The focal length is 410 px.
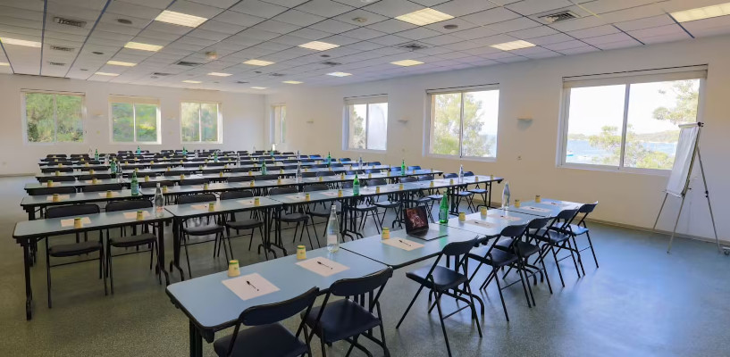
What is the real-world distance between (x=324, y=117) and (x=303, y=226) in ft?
30.0

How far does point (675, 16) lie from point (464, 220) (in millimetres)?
4238

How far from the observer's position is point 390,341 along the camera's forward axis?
125 inches

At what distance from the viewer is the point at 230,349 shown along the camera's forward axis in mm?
2053

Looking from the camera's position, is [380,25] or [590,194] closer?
[380,25]

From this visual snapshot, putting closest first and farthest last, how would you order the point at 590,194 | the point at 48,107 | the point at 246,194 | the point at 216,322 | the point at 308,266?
the point at 216,322
the point at 308,266
the point at 246,194
the point at 590,194
the point at 48,107

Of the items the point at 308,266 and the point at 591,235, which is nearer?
the point at 308,266

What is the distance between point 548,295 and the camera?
4.19 meters

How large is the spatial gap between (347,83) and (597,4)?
30.6ft

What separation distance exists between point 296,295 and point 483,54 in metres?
7.31

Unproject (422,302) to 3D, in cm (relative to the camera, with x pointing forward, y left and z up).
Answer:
(394, -56, -120)

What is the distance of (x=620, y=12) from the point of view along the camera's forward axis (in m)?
5.25

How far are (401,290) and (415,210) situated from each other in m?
1.03

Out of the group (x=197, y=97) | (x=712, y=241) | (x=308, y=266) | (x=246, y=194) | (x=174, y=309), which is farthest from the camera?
(x=197, y=97)

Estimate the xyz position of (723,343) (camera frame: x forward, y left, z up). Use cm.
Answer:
(332, -294, -135)

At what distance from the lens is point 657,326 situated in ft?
11.7

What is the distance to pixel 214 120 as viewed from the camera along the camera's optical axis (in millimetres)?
17906

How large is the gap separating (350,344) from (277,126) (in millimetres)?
16354

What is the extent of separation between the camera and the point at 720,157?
21.3 feet

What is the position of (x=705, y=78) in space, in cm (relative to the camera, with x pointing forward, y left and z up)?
(665, -559, 164)

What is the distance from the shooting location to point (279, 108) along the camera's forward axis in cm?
1845

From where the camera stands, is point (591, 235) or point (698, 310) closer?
point (698, 310)

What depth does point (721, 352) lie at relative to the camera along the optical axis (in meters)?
3.17
